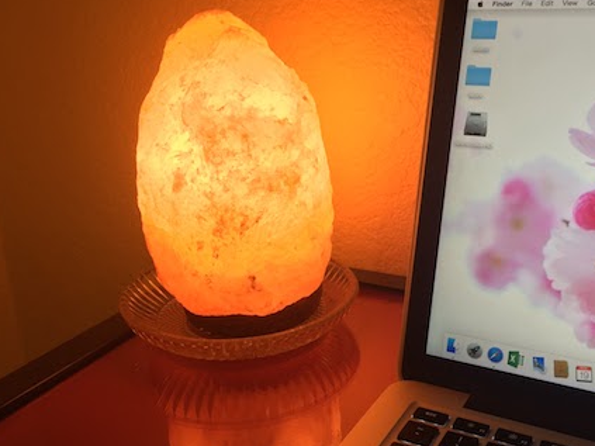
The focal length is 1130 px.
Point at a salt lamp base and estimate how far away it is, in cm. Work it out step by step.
Pixel: (225, 343)
Endpoints: (130, 324), (346, 310)
Span in the image = √((346 - 130)² + (324 - 310)²) = 216 px
Real span ≈ 11.8 cm
Depth = focal length · real span / span in the image = 1130 · 11.8 / 216 = 61.7 cm
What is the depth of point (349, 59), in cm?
67.6
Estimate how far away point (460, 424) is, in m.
0.53
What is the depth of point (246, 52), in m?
0.57
